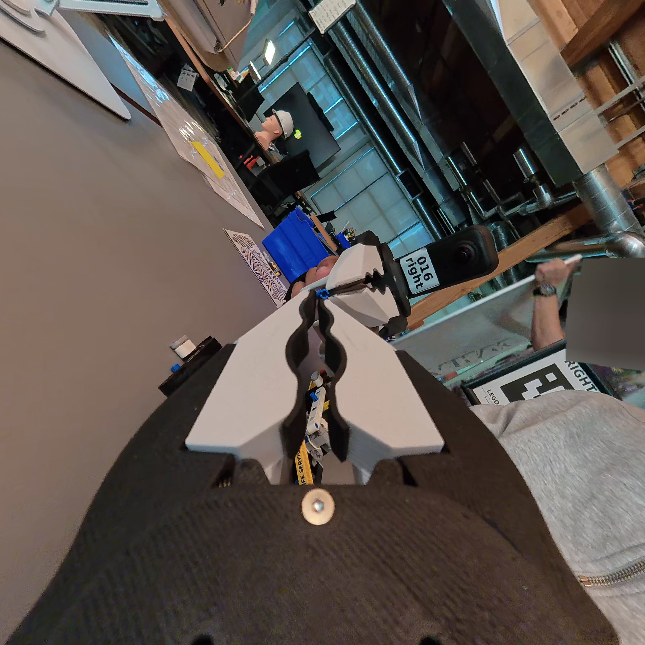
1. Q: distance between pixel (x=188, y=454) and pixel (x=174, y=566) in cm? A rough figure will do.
2cm
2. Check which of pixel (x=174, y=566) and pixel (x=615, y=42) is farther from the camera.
pixel (x=615, y=42)
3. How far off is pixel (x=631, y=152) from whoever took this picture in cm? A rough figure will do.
240cm
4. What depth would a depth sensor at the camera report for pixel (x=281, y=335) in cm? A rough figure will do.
10cm
